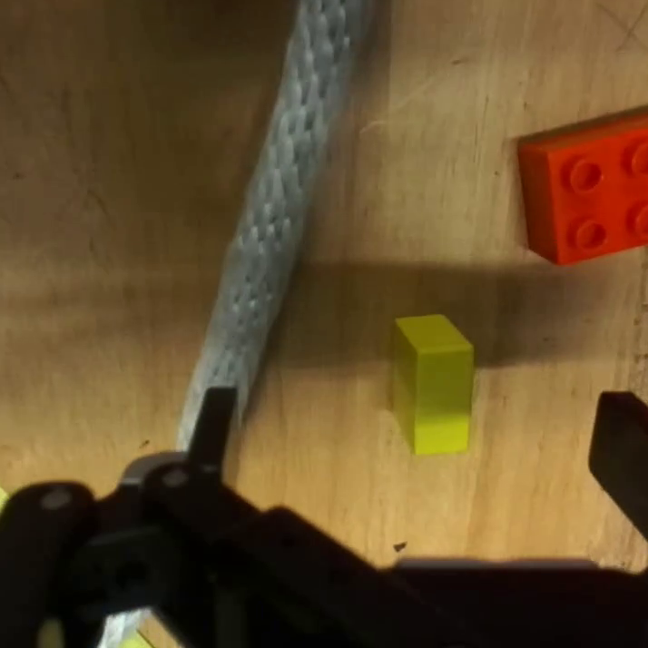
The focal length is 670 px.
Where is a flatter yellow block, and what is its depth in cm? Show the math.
Position in the image: (433, 369)
Edge pixels: (433, 315), (433, 453)
Apparent size = 453 - 315 = 138 px
Physical size: about 4.0 cm
Depth = focal length * physical size / apparent size = 670 * 4.0 / 138 = 19.4 cm
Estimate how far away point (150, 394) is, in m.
0.204
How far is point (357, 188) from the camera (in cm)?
18.8
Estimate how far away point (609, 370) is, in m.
0.215
